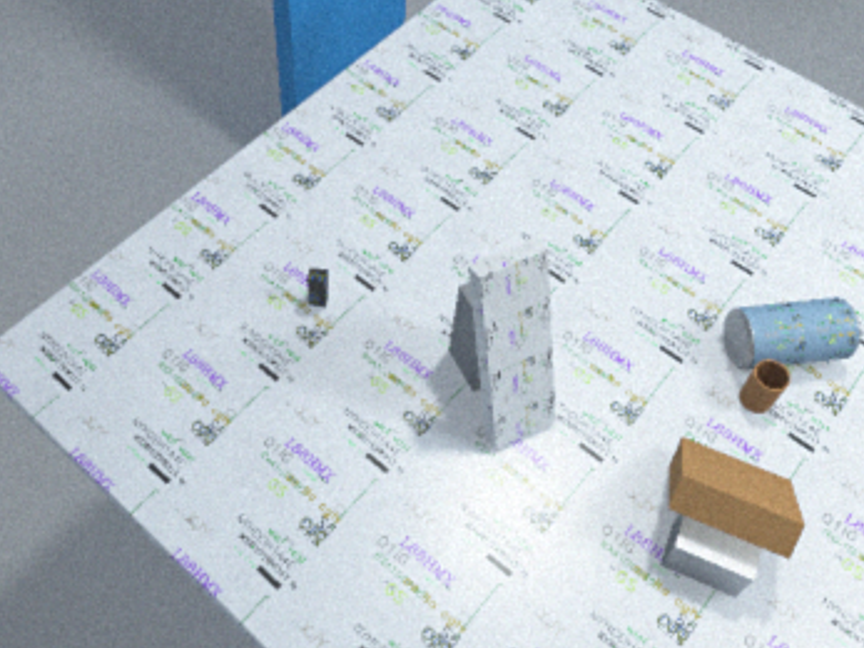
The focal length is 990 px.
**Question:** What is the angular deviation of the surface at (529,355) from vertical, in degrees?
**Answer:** 21°

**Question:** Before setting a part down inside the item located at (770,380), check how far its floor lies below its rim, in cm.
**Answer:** 4.5 cm

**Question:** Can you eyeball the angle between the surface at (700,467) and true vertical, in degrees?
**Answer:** 47°

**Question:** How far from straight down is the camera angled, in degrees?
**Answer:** 32°

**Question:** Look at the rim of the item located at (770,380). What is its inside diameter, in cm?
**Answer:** 3.2 cm

